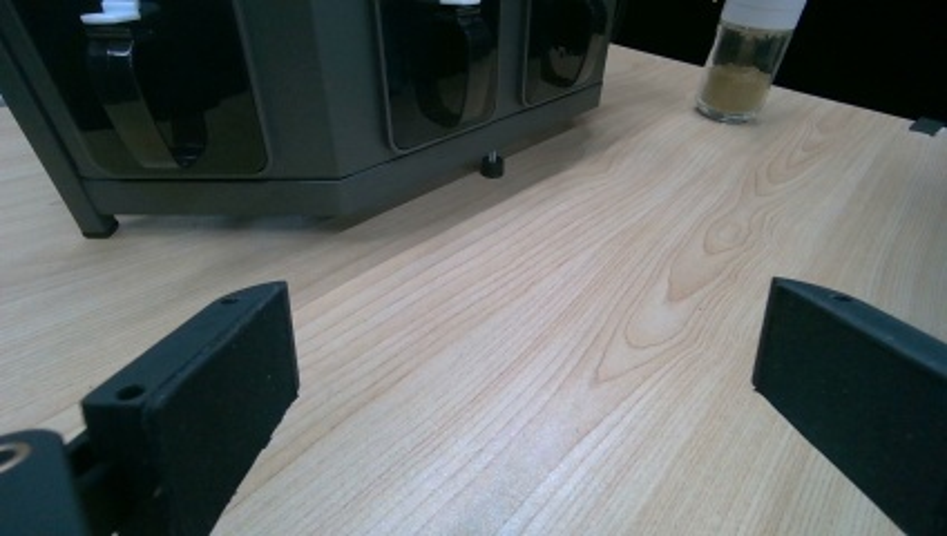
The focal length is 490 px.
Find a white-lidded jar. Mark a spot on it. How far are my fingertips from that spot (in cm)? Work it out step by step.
Where the fingertips would meet: at (515, 301), depth: about 11.4 cm
White-lidded jar: at (735, 79), depth: about 44.9 cm
Ahead = object depth - fingertip depth = 44.9 - 11.4 = 33.5 cm
Right of the fingertips: about 23.5 cm
Down from the fingertips: about -18.4 cm
Total distance = sqrt(ahead^2 + right^2 + down^2) = sqrt(33.5^2 + 23.5^2 + (-18.4)^2) = 44.9 cm
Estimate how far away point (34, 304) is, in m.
0.228
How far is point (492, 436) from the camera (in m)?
0.185
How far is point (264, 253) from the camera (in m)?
0.273
